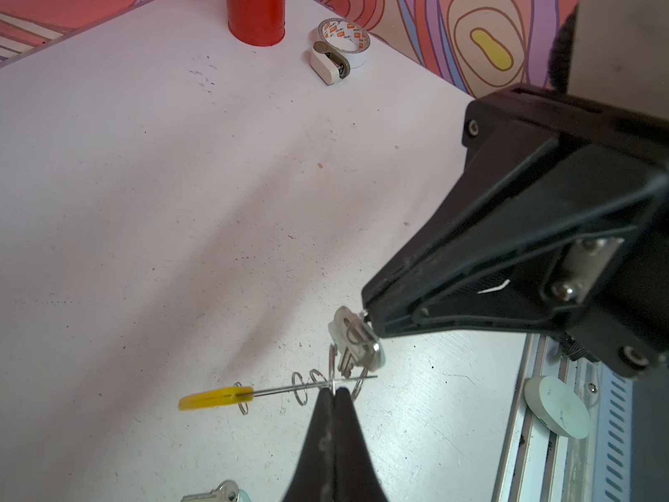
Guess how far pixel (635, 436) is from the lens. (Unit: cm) 31
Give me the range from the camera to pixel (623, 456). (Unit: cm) 30
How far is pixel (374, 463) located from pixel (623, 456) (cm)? 27
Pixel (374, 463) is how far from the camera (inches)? 10
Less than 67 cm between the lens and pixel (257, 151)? Yes
